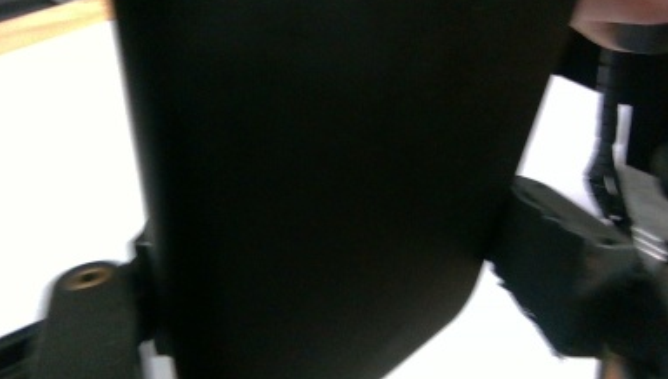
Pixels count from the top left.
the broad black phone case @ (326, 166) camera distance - 2 inches.
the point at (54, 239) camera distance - 9 inches.
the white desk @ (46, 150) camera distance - 10 inches.
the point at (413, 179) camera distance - 3 inches.
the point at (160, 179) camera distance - 2 inches.
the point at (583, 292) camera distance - 3 inches.
